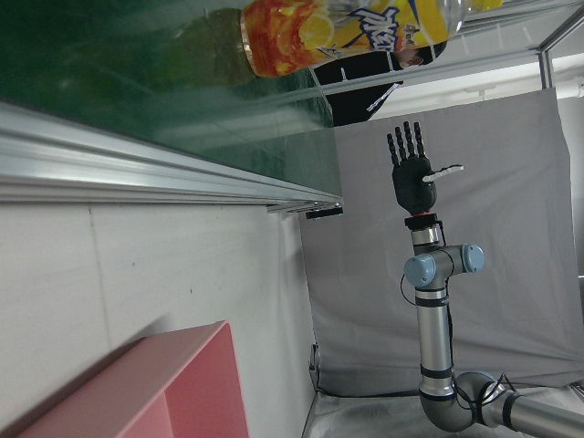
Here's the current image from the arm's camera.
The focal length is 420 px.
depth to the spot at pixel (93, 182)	15.4 centimeters
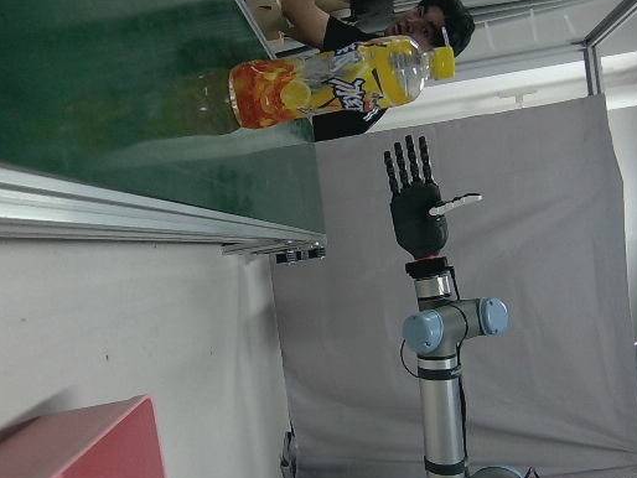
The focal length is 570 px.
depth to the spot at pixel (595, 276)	151.7 centimeters
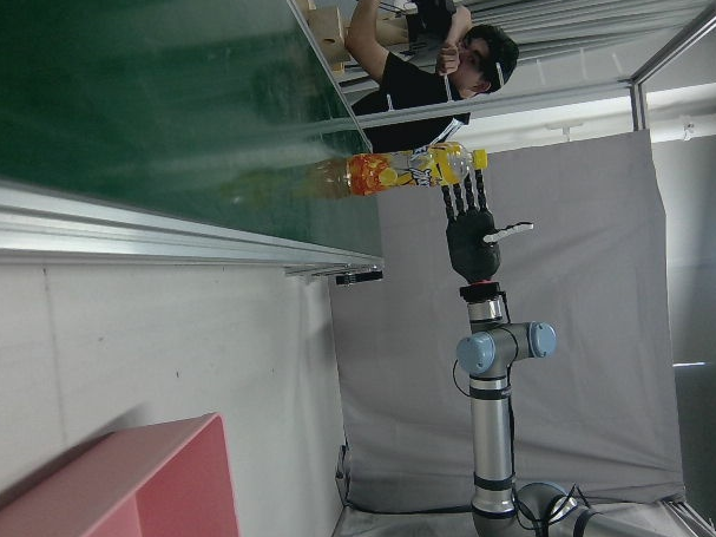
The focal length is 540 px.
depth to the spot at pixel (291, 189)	50.9 centimeters
